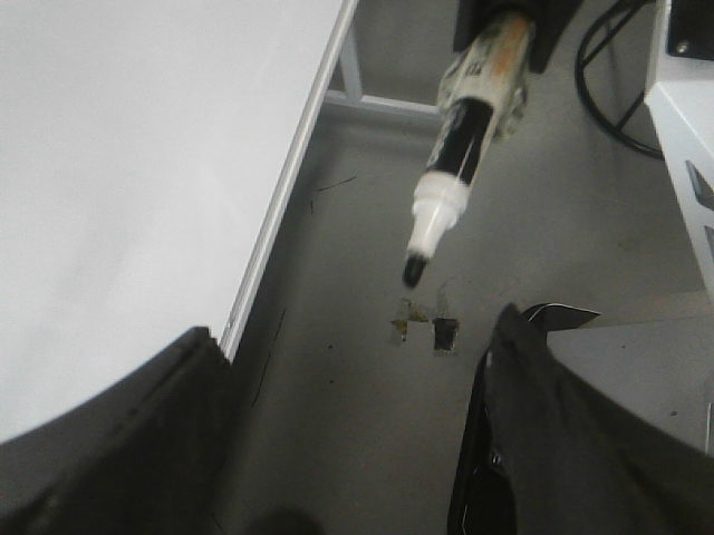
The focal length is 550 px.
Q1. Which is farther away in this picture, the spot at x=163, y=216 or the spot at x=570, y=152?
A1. The spot at x=570, y=152 is farther.

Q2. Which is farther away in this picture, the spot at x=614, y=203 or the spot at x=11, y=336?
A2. The spot at x=614, y=203 is farther.

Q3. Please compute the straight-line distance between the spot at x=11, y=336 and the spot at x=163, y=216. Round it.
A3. Best guess: 5 inches.

